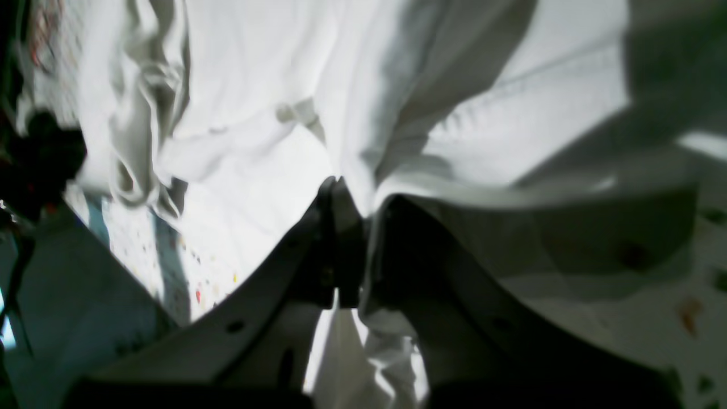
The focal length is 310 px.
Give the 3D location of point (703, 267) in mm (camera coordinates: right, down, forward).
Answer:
(116, 22, 104)

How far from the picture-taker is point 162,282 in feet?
1.095

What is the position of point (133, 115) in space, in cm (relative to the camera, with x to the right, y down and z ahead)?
(-20.3, -7.8, 27.1)

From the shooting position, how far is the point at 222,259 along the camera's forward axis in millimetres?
247

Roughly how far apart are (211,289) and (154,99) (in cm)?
16.5

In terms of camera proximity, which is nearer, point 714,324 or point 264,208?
point 714,324

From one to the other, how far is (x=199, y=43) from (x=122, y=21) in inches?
4.64

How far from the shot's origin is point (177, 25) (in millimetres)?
236

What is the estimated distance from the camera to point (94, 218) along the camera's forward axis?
0.423 meters

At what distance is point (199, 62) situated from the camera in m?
0.229

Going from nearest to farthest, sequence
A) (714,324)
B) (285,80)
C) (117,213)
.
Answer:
1. (714,324)
2. (285,80)
3. (117,213)

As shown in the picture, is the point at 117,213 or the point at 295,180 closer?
the point at 295,180

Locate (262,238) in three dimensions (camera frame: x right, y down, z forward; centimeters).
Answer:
(-7.1, 2.3, 21.4)

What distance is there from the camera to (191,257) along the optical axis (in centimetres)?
27.9

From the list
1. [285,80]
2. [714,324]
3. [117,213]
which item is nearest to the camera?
[714,324]

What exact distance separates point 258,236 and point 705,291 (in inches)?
8.77

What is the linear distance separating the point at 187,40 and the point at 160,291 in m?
0.260

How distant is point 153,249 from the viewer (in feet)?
1.104

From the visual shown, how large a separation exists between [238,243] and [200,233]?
5.1 centimetres

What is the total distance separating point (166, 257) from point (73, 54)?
0.294 meters

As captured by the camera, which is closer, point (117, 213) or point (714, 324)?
point (714, 324)

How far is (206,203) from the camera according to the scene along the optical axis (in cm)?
24.6

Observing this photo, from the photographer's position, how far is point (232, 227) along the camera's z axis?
0.762 ft
